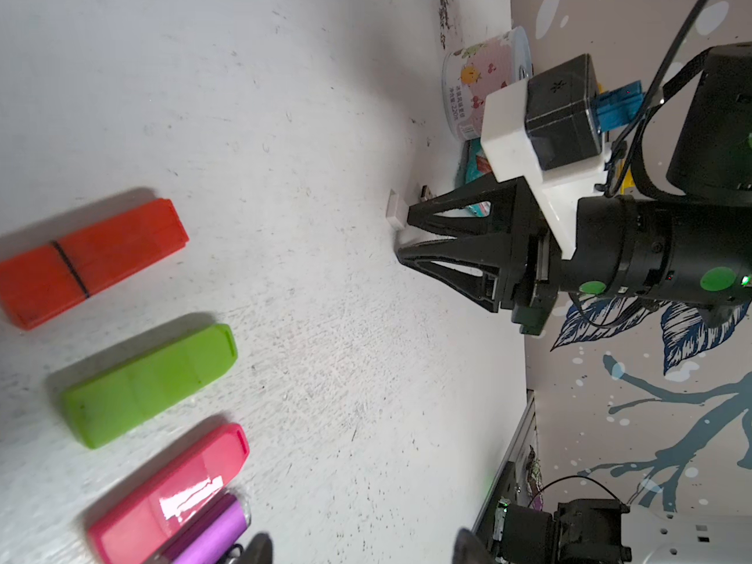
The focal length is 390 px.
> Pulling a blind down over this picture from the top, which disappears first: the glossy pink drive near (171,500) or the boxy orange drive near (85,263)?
The boxy orange drive.
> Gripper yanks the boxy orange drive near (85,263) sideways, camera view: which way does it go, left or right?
Right.
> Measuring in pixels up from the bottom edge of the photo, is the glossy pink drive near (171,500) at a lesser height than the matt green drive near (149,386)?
Yes.
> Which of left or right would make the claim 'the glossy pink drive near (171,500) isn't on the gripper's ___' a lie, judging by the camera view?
Left.
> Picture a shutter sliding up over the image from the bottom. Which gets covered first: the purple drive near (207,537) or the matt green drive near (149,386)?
The purple drive.
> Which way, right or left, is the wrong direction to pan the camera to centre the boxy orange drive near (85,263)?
Right.
